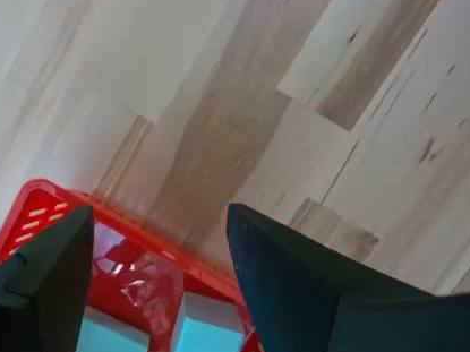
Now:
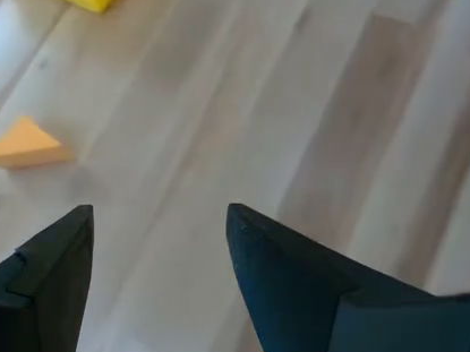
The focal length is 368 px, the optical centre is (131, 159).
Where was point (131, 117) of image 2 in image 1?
out of view
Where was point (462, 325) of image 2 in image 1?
on the gripper
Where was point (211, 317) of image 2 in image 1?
[179, 60]
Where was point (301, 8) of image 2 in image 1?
out of view
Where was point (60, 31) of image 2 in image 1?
out of view
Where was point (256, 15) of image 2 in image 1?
out of view
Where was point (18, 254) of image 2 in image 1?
on the gripper
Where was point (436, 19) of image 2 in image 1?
out of view
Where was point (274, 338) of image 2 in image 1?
on the gripper
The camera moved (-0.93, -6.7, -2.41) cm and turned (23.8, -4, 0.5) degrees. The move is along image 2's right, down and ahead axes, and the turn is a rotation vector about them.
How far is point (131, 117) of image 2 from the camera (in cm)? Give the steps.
Same point in image 1: out of view, so can't triangulate
Depth by eye: about 27.8 cm
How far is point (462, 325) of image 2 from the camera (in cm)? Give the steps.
Same point in image 1: it moves with the camera, so can't triangulate
Depth by eye: about 4.0 cm
